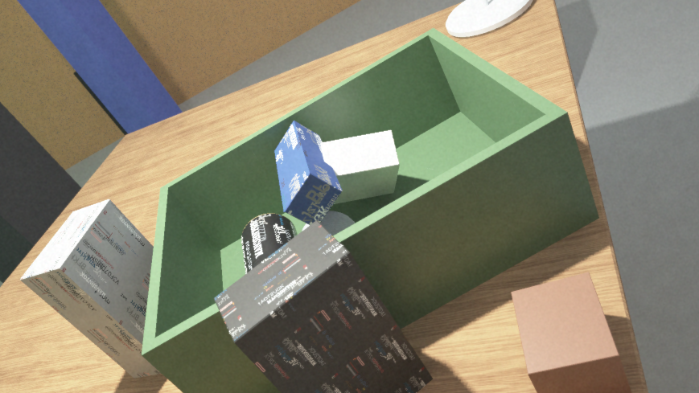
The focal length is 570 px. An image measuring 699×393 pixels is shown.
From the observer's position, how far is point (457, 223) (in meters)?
0.480

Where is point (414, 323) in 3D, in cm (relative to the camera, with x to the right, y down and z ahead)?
(6.0, 11.7, 52.2)

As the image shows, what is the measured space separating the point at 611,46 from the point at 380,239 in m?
1.761

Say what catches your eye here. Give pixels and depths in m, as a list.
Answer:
- block (569, 341): 0.380 m
- box (305, 175): 0.531 m

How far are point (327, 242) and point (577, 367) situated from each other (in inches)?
7.27

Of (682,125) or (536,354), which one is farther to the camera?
(682,125)

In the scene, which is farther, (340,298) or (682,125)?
(682,125)

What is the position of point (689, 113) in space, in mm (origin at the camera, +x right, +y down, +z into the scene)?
(899, -219, 1502)

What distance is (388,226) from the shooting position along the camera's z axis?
465mm

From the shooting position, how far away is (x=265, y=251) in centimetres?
59.9

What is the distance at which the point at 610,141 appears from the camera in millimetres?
1560

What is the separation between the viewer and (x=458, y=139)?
28.00 inches

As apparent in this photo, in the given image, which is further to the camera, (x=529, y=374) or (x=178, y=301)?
(x=178, y=301)

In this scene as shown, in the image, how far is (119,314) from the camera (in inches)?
23.05

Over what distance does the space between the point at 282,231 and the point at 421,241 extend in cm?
20.4

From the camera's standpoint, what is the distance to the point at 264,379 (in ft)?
1.690

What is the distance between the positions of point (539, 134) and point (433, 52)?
11.35 inches

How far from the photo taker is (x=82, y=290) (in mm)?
555
